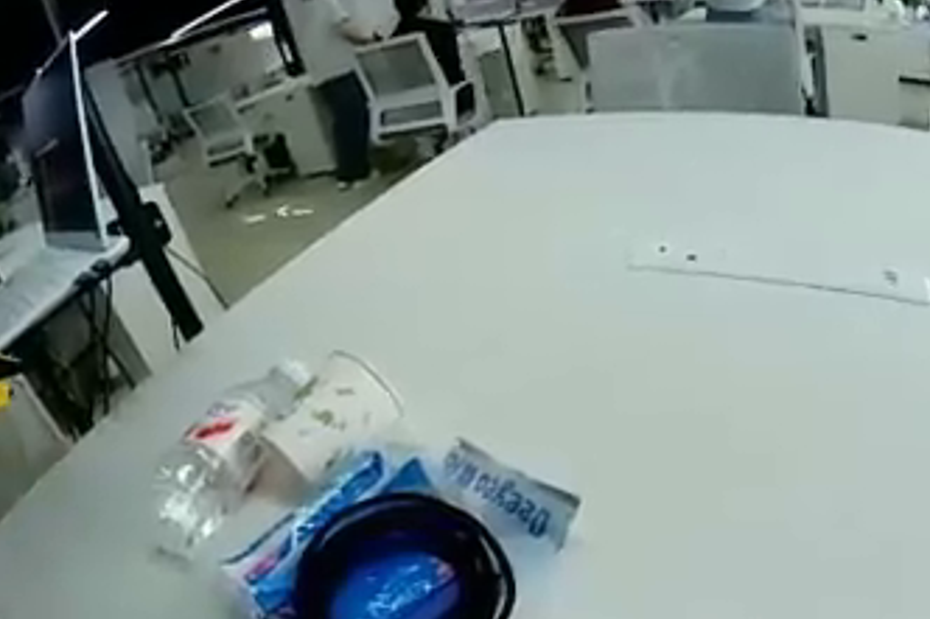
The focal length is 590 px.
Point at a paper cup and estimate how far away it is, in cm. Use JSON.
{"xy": [351, 404], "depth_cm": 38.2}
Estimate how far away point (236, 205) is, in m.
4.29
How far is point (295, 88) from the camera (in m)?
3.78
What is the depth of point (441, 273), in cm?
61.3
